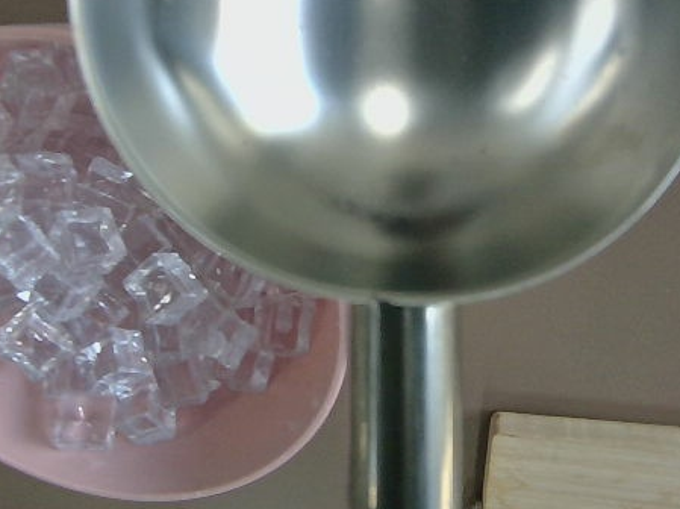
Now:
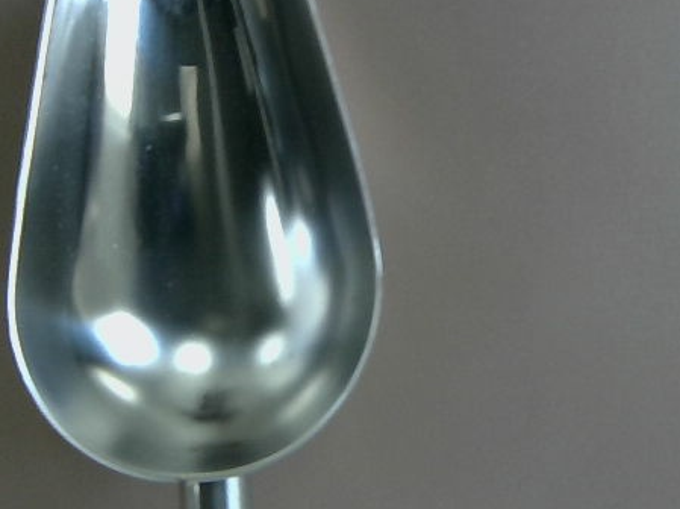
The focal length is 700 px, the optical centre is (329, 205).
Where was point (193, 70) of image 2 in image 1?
out of view
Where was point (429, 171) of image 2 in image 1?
out of view
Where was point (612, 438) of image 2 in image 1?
out of view
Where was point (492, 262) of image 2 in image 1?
out of view
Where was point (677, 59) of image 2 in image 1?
out of view
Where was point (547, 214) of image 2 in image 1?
out of view
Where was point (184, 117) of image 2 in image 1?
out of view
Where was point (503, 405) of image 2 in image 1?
out of view
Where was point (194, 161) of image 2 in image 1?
out of view
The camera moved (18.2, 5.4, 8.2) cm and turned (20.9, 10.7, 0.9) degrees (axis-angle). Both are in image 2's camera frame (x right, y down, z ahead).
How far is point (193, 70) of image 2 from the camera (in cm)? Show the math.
Same point in image 1: out of view, so can't triangulate
Depth ≈ 19.0 cm
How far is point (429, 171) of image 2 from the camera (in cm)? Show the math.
Same point in image 1: out of view, so can't triangulate
Depth ≈ 20.8 cm
